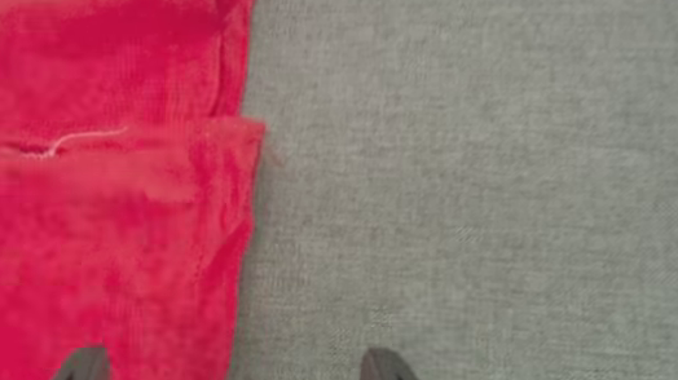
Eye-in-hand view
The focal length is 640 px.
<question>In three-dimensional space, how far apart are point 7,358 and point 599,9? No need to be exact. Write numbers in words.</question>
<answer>Nineteen centimetres.</answer>
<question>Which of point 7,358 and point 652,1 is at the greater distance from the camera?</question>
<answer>Point 652,1.</answer>
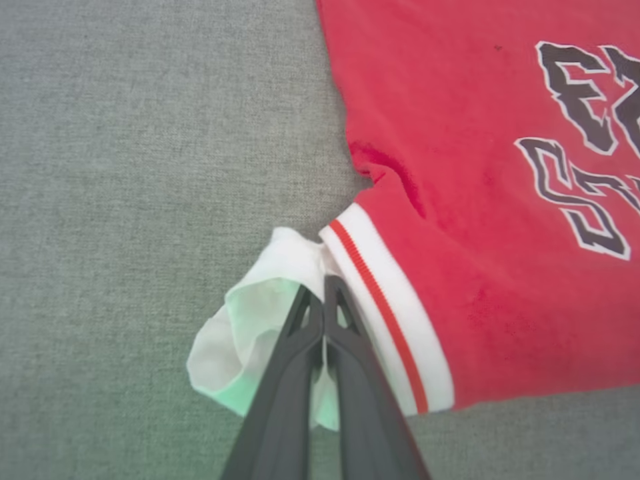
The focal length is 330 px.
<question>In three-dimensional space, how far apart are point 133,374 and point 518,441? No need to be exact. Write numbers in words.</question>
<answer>Fifteen centimetres.</answer>
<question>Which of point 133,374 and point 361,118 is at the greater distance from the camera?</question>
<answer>Point 361,118.</answer>
